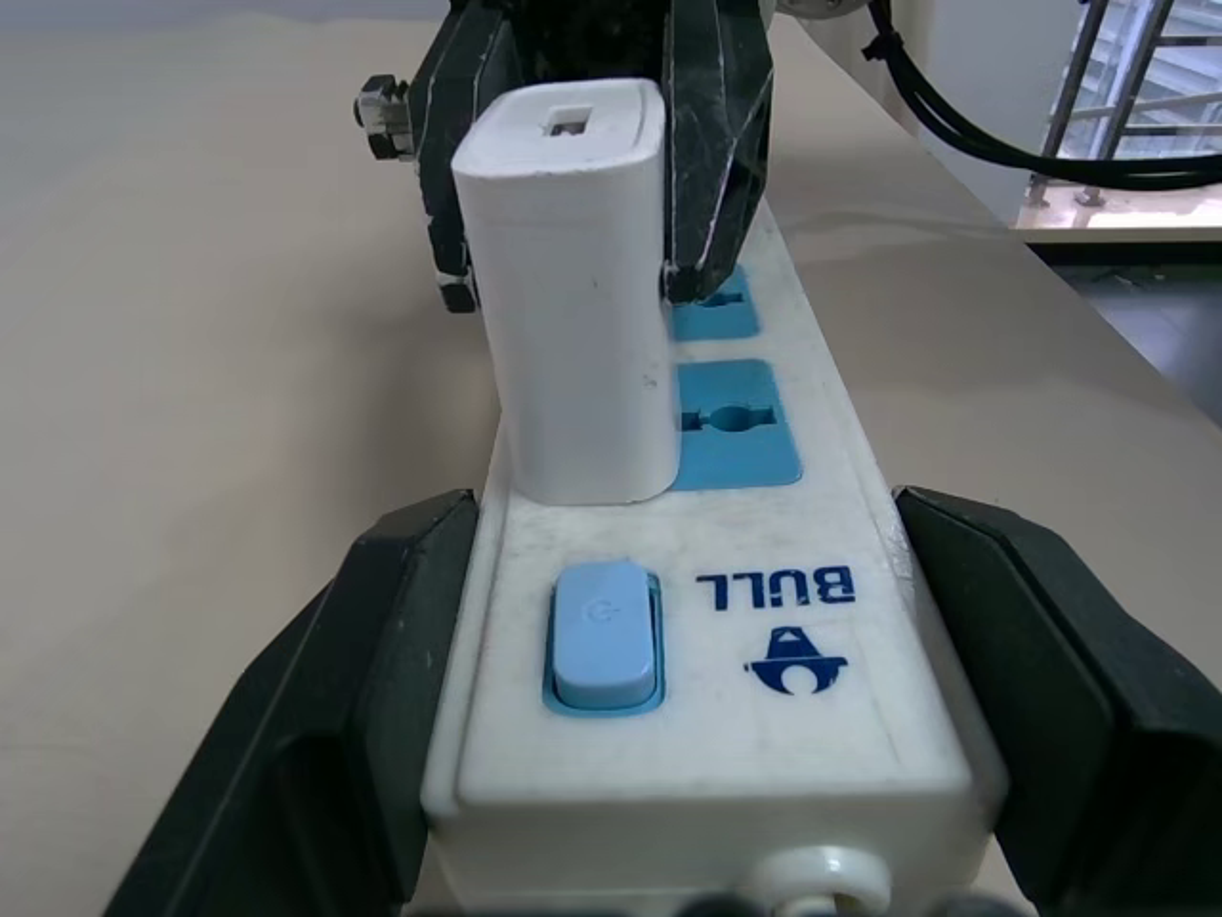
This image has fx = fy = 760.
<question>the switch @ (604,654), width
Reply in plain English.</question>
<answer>Approximately 1.1 centimetres.</answer>
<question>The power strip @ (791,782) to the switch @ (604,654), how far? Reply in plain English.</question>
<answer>roughly 2.1 centimetres</answer>
